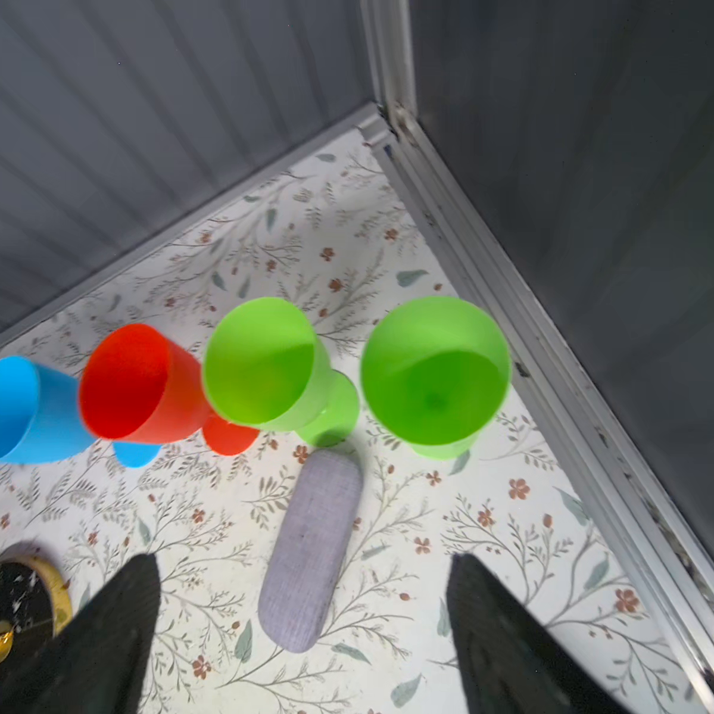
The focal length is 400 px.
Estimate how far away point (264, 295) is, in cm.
47.8
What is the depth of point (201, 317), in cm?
49.7
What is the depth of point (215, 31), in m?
0.402
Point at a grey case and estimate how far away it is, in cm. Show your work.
Pixel: (300, 579)
Endpoints: (277, 541), (341, 561)
Apparent size = sqrt((341 - 277)^2 + (561 - 541)^2) = 67 px
True size: about 5.9 cm
Depth = focal length * true size / apparent size = 400 * 5.9 / 67 = 35.2 cm
